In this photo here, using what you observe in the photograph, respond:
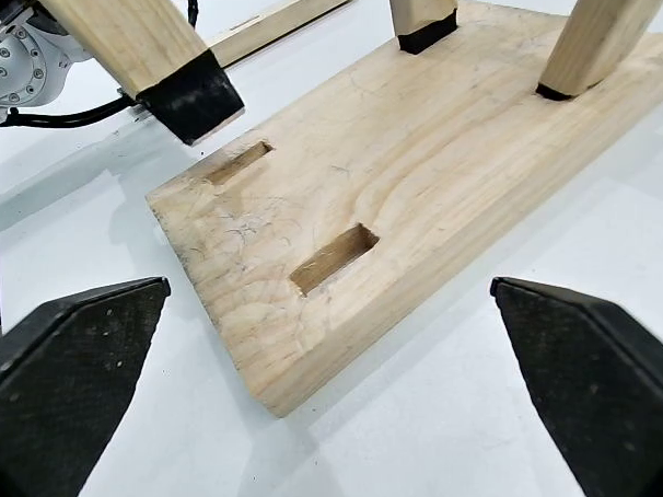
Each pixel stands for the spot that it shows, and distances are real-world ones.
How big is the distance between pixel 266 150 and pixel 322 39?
180 millimetres

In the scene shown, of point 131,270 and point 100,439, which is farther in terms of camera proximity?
point 131,270

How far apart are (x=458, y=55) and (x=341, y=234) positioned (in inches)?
5.05

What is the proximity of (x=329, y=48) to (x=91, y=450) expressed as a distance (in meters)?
0.313

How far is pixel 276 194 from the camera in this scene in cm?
15.5

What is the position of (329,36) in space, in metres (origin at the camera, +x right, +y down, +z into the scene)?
(-0.001, -0.187, 0.307)

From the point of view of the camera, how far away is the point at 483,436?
102 millimetres

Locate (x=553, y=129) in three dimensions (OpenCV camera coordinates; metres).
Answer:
(0.087, -0.046, 0.134)

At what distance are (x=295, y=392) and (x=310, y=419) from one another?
13 millimetres

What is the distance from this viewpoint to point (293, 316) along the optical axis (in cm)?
11.3

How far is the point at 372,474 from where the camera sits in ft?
0.340

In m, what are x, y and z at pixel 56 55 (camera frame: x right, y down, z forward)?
(-0.184, -0.129, 0.229)

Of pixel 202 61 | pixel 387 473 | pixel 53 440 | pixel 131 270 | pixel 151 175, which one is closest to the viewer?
pixel 53 440

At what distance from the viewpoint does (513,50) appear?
173 mm

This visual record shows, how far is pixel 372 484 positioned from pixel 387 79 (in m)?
0.190

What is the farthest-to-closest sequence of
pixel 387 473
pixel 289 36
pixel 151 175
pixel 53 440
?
1. pixel 289 36
2. pixel 151 175
3. pixel 387 473
4. pixel 53 440

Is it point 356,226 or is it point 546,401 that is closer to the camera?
point 546,401

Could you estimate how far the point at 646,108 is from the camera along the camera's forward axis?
15.3cm

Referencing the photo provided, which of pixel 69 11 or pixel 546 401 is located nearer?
pixel 546 401

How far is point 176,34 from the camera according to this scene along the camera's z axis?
0.456 feet

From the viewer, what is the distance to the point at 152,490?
0.383ft

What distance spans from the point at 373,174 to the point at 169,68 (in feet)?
0.308

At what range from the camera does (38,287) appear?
0.204m
